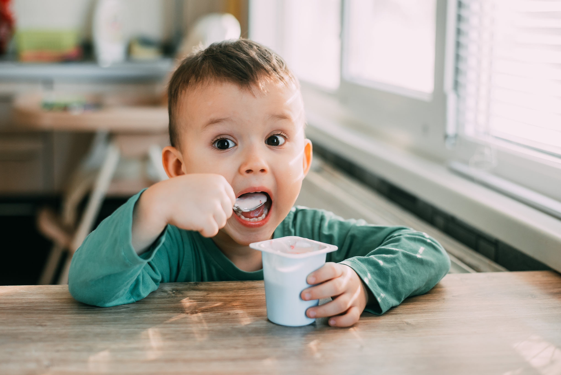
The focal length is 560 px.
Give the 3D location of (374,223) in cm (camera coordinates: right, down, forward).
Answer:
(21, 8, 127)

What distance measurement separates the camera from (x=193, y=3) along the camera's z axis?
4.04 m

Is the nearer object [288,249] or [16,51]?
[288,249]

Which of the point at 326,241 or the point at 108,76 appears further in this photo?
the point at 108,76

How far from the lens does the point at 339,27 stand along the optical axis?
6.88 feet

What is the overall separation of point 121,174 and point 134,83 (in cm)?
122

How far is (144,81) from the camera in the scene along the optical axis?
11.5 ft

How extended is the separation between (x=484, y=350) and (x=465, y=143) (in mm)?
813

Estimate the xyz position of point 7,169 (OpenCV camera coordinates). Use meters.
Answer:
(-1.68, -0.11, 3.46)

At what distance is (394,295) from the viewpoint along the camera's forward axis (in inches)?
26.2

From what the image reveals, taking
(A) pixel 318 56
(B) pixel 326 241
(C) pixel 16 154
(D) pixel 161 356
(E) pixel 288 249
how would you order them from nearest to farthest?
1. (D) pixel 161 356
2. (E) pixel 288 249
3. (B) pixel 326 241
4. (A) pixel 318 56
5. (C) pixel 16 154

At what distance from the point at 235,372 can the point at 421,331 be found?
212 mm

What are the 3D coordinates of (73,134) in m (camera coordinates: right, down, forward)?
(-1.31, -0.33, 3.58)

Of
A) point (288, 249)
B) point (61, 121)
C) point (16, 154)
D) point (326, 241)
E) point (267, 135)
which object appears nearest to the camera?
point (288, 249)

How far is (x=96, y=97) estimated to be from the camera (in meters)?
2.60

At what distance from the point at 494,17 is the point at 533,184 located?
36 centimetres

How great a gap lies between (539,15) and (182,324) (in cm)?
86

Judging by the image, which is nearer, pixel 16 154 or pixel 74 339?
pixel 74 339

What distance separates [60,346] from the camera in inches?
21.3

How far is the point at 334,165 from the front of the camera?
1892 millimetres

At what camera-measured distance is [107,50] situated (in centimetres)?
367

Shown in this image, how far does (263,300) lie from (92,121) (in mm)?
1612

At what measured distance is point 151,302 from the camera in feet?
2.18
